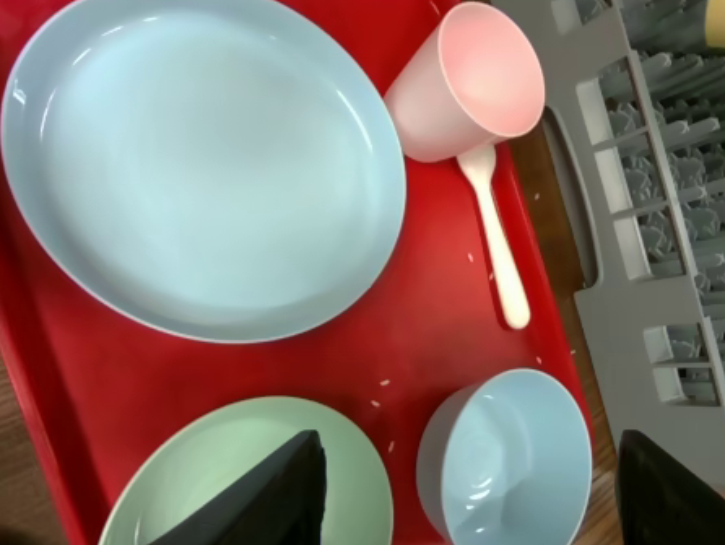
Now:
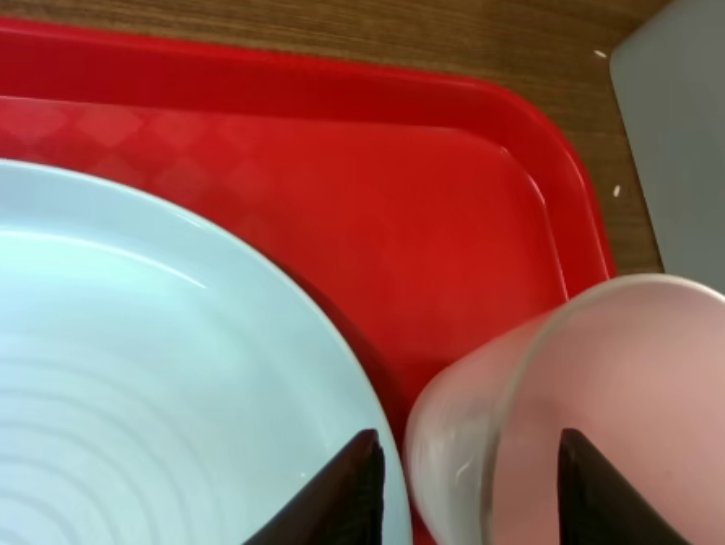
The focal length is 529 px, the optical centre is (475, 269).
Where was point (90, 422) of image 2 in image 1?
[258, 105]
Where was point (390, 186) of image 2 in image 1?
[360, 3]
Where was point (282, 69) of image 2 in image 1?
out of view
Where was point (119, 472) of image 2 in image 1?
[275, 127]
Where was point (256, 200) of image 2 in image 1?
[298, 8]
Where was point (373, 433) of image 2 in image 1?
on the gripper
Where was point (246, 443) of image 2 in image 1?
[321, 120]
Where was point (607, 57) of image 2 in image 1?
out of view
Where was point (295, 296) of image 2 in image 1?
[337, 50]
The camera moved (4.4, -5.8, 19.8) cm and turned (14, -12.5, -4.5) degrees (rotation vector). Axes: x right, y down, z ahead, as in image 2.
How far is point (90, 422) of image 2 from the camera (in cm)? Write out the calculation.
Match in image 1: (258, 105)
Lens distortion: small
Corrected for the turn = (258, 105) rotated by (-14, 12.5, 4.5) degrees = (398, 234)
Parallax in x = 398 - 90 = 308 px
Pixels from centre = 398 - 475 = -77 px
Depth = (focal length × move right - pixels from centre × move ahead) / parallax = (529 × 4.4 - (-77) × 19.8) / 308 = (2327.6 - (-1524.6)) / 308 = 3852.2 / 308 = 12.5 cm
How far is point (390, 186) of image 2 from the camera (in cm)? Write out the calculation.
Match in image 1: (360, 3)
Lens distortion: small
Corrected for the turn = (360, 3) rotated by (-14, 12.5, 4.5) degrees = (496, 150)
Parallax in x = 496 - 390 = 106 px
Pixels from centre = 496 - 475 = 21 px
Depth = (focal length × move right - pixels from centre × move ahead) / parallax = (529 × 4.4 - 21 × 19.8) / 106 = (2327.6 - 415.8) / 106 = 1911.8 / 106 = 18.0 cm
